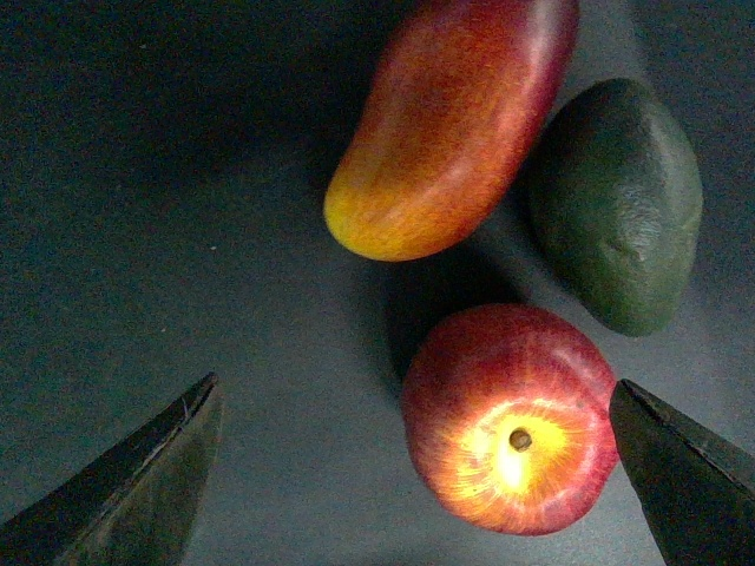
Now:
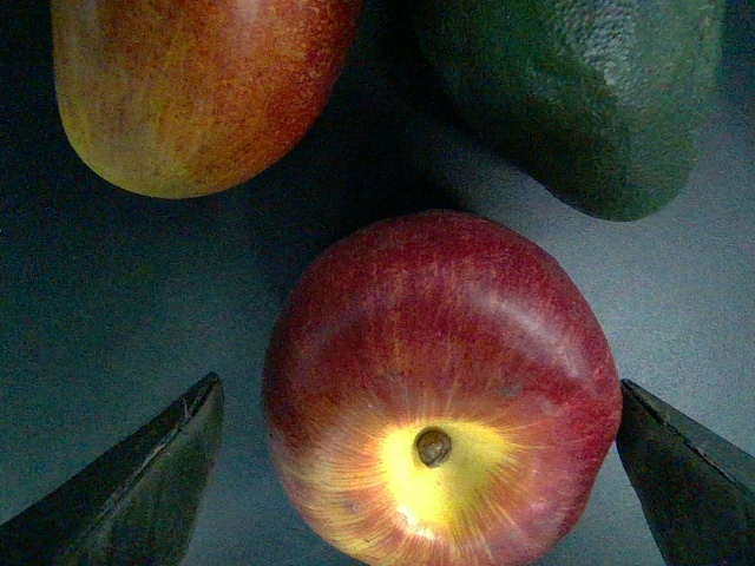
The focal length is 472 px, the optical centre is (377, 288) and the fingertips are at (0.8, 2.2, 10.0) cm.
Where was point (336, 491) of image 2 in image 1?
[469, 450]
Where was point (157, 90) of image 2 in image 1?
[414, 204]
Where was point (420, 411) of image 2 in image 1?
[532, 408]
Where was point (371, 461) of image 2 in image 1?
[493, 435]
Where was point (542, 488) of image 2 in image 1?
[582, 473]
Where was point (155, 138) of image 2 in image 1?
[398, 226]
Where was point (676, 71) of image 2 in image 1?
[673, 261]
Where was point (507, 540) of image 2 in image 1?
[556, 506]
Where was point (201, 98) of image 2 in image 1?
[433, 213]
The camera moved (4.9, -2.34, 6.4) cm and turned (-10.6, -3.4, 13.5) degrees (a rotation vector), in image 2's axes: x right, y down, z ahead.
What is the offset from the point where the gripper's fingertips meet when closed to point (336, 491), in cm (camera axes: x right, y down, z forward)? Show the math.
Same point in image 1: (469, 450)
Lens distortion: small
Without the rotation = (469, 450) rotated by (10.6, 3.4, -13.5) degrees = (518, 332)
Parallax in x = 518 - 336 = 182 px
Pixels from centre = 518 - 377 = 141 px
Depth = (focal length × move right - pixels from centre × move ahead) / parallax = (472 × 4.9 - 141 × 6.4) / 182 = (2312.8 - 902.4) / 182 = 1410.4 / 182 = 7.7 cm
Right of the camera = (x - centre x) × depth / focal length = (336 - 377) × 7.7 / 472 = -0.7 cm
Down from the camera = (y - centre y) × depth / focal length = (491 - 288) × 7.7 / 472 = 3.3 cm
From the fingertips = (right, down, depth) - fingertips = (-0.7, 3.3, 7.7) - (0.8, 2.2, 10.0) = (-1.5, 1.1, -2.3) cm
If I closed now, would that point be between the fingertips? maybe
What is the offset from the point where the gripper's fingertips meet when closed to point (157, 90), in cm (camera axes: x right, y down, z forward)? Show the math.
Same point in image 1: (414, 204)
Lens distortion: small
Without the rotation = (414, 204) rotated by (10.6, 3.4, -13.5) degrees = (412, 100)
Parallax in x = 412 - 157 = 255 px
Pixels from centre = 412 - 377 = 35 px
Depth = (focal length × move right - pixels from centre × move ahead) / parallax = (472 × 4.9 - 35 × 6.4) / 255 = (2312.8 - 224) / 255 = 2088.8 / 255 = 8.2 cm
Right of the camera = (x - centre x) × depth / focal length = (157 - 377) × 8.2 / 472 = -3.8 cm
Down from the camera = (y - centre y) × depth / focal length = (90 - 288) × 8.2 / 472 = -3.4 cm
From the fingertips = (right, down, depth) - fingertips = (-3.8, -3.4, 8.2) - (0.8, 2.2, 10.0) = (-4.6, -5.6, -1.8) cm
If I closed now, would that point be between the fingertips? no
